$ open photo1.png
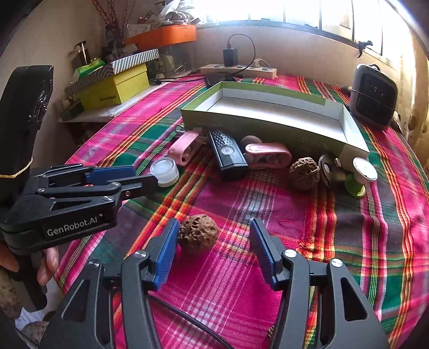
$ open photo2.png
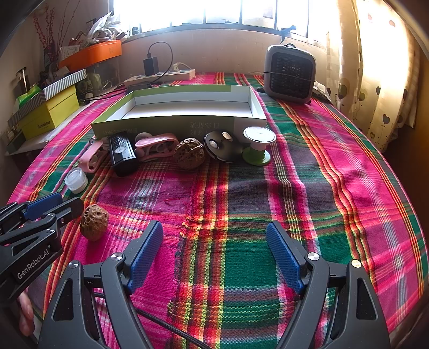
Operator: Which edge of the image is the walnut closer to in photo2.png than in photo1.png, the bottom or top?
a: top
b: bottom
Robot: a
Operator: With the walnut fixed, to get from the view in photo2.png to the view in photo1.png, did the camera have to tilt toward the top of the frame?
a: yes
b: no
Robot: a
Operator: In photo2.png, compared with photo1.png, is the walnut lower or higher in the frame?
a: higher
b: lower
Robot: a
